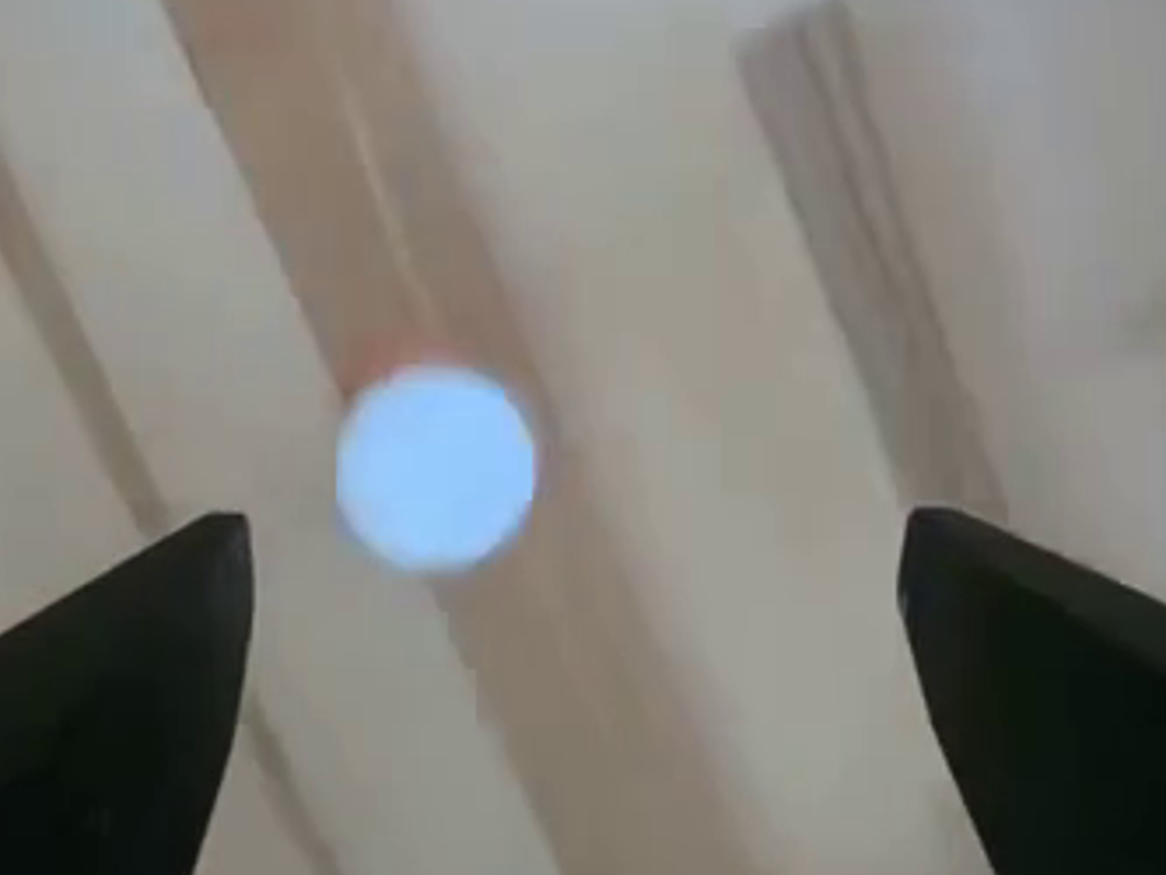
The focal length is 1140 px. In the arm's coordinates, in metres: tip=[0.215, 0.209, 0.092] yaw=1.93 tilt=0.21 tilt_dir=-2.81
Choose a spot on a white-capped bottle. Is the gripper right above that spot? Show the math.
White-capped bottle: at (439, 467)
Where the gripper would land: (529, 447)
Gap right in the image ≈ -0.011 m
Gap up in the image ≈ -0.002 m
Image right, in the arm's axes = (cos(yaw), sin(yaw)) = (cos(1.93), sin(1.93)) = (-0.352, 0.936)
Image up, in the arm's axes = (-sin(yaw), cos(yaw)) = (-0.936, -0.352)
Move = gap right × image right + gap up × image up = -0.011 × (-0.352, 0.936) + (-0.002) × (-0.936, -0.352) = (0.006, -0.010) m
Goal = tip + move = (0.215, 0.209) + (0.006, -0.010) = (0.221, 0.199) m
Length of the move = √(0.006² + (-0.010)²) = 0.012 m
Lined up (within 0.02 m)? 0.012 < 0.02, so yes
